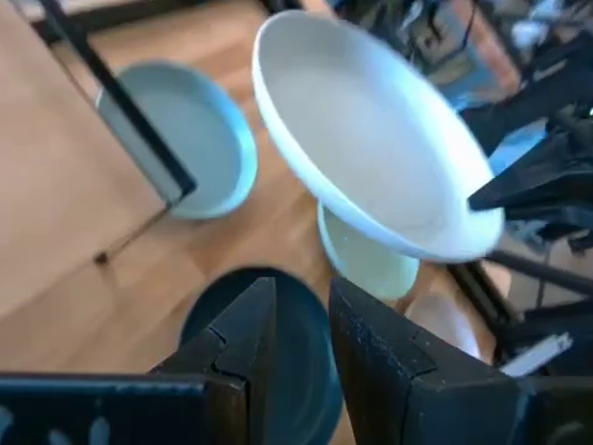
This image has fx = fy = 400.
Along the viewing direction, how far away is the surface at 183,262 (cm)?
39.6

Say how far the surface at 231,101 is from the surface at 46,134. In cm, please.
30.3

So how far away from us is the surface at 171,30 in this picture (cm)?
48.6

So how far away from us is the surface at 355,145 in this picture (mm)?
267

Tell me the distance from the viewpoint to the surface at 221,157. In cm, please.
46.9

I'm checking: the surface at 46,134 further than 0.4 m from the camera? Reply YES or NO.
NO

